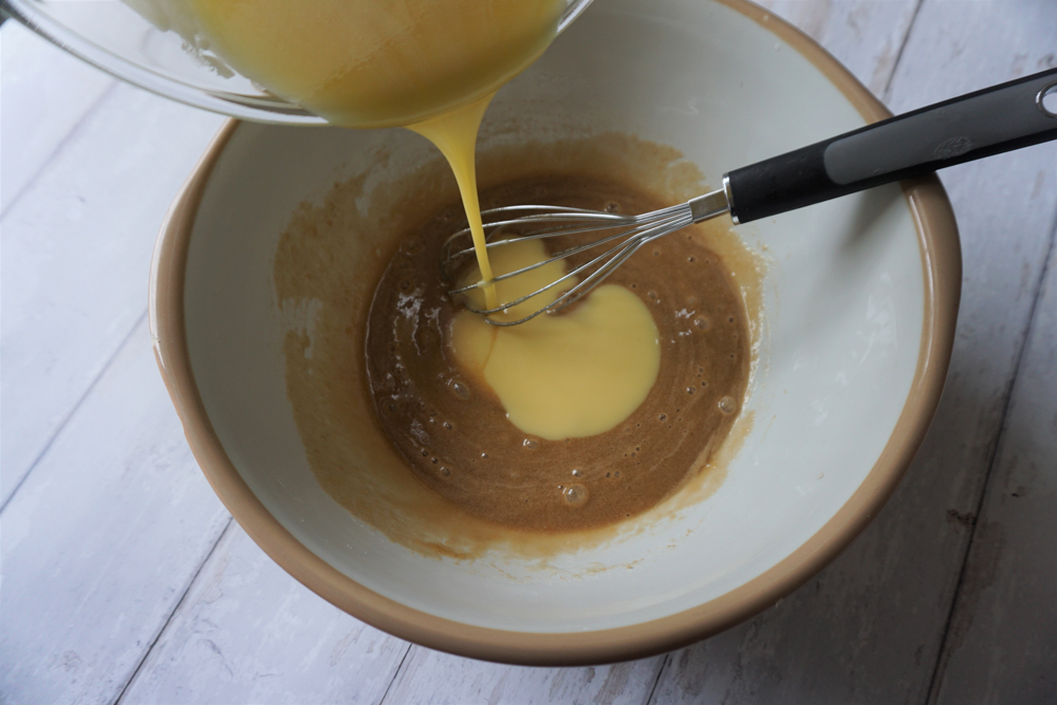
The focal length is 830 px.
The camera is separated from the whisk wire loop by 34.3 cm.
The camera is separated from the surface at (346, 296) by 32.0 cm.
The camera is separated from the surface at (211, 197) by 25.8 cm.
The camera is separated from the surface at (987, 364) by 29.2 cm.
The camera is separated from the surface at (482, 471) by 30.8 cm.
